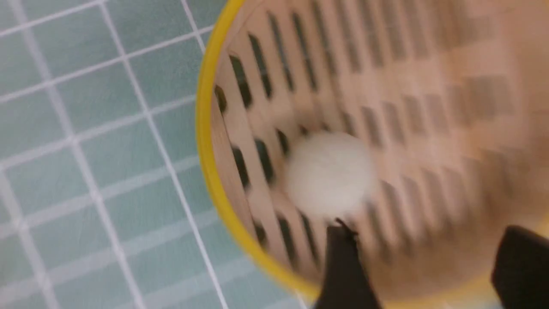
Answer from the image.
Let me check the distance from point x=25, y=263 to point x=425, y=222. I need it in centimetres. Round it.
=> 25
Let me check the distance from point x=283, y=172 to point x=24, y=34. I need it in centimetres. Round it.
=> 19
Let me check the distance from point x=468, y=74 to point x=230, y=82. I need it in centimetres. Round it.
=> 15
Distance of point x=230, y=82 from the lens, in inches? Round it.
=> 9
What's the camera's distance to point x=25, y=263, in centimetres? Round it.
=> 24
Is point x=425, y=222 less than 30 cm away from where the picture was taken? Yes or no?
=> Yes
